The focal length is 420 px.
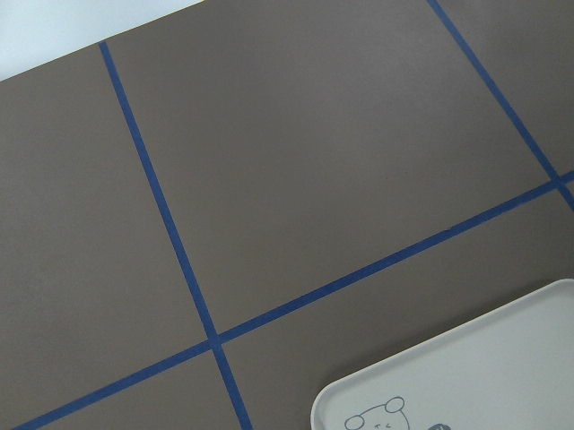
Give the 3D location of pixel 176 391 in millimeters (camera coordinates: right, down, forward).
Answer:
(-108, 170, 406)

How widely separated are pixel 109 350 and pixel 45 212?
0.17m

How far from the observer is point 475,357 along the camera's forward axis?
0.40 meters

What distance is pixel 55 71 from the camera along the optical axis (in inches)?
20.36

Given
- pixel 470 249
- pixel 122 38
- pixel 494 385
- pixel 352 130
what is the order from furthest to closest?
pixel 122 38 → pixel 352 130 → pixel 470 249 → pixel 494 385

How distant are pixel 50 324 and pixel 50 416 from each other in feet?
0.29

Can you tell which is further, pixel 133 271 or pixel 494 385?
pixel 133 271

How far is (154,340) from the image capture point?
1.381 ft

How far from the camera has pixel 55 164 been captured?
18.95 inches

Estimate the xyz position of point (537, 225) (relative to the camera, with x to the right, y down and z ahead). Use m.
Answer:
(0.262, 0.008, 0.436)

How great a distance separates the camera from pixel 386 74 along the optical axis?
0.50 meters

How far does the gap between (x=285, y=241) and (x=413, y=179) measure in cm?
15.5

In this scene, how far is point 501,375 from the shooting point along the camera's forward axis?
39.4cm

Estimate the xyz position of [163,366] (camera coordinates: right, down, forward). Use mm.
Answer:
(-123, 148, 413)

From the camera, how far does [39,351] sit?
0.42 m

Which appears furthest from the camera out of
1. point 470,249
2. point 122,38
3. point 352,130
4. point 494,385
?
point 122,38

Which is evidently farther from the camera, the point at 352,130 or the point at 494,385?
the point at 352,130

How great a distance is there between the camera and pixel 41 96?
0.51 metres

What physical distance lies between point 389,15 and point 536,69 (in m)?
0.19

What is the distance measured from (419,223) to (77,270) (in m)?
0.37

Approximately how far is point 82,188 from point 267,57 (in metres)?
0.27

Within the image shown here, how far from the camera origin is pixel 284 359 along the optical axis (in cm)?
41.0

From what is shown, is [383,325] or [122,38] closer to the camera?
[383,325]
